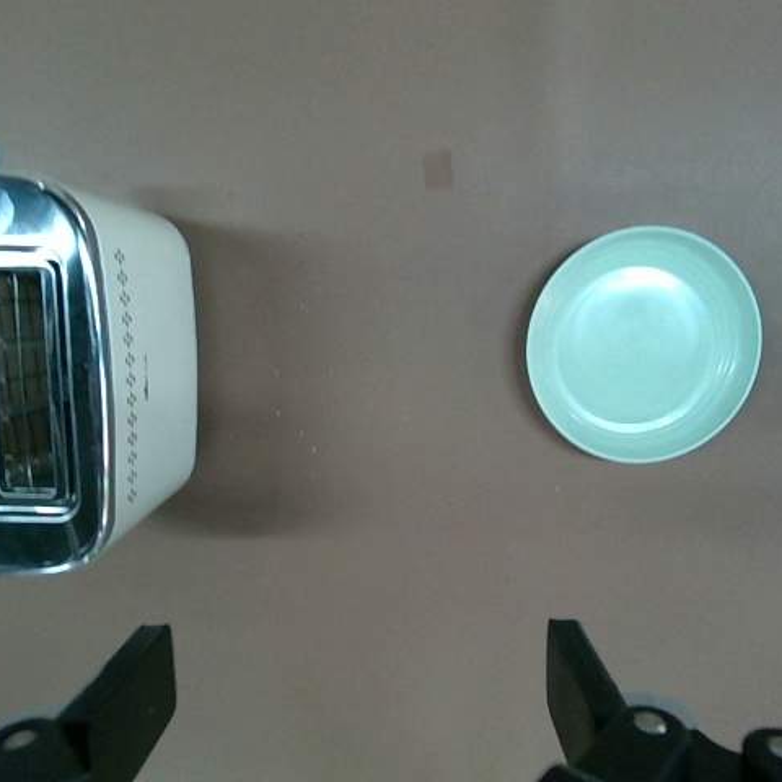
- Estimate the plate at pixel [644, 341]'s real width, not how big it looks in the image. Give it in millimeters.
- 199 millimetres.
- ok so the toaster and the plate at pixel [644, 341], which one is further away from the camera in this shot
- The plate.
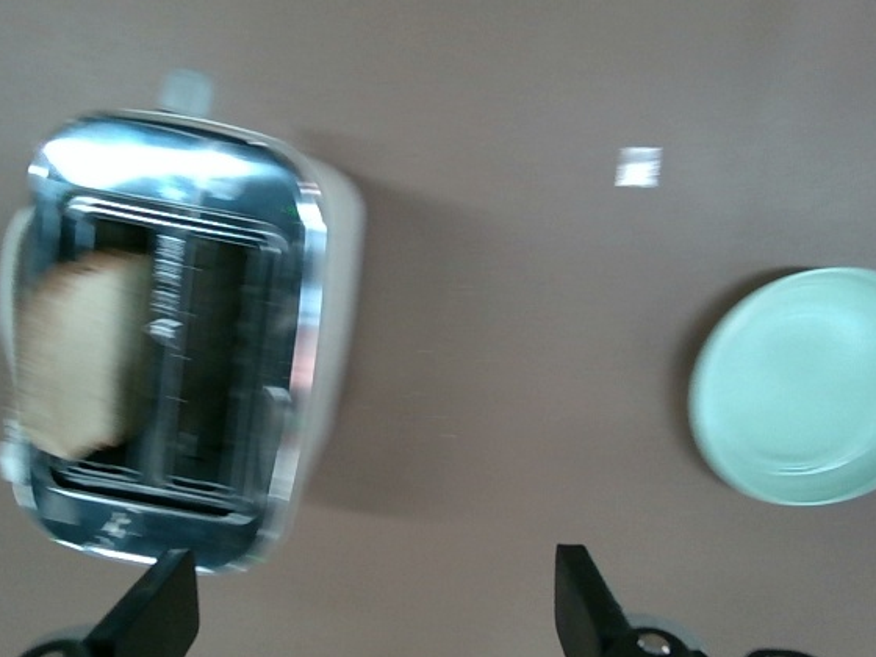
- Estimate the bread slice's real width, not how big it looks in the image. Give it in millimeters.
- 62 millimetres.
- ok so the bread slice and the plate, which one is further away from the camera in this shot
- The plate.
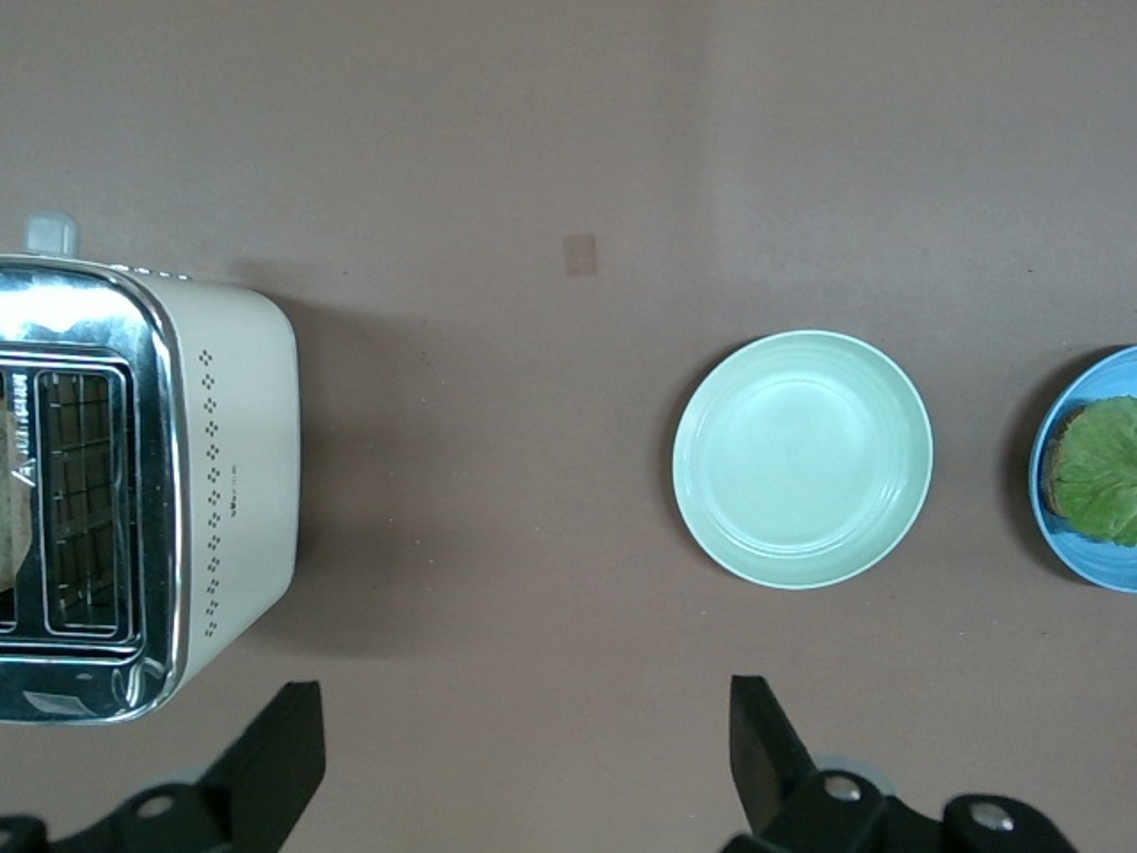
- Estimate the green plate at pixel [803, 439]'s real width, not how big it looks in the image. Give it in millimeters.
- 199 millimetres.
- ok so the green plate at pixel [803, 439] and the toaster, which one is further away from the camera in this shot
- The green plate.
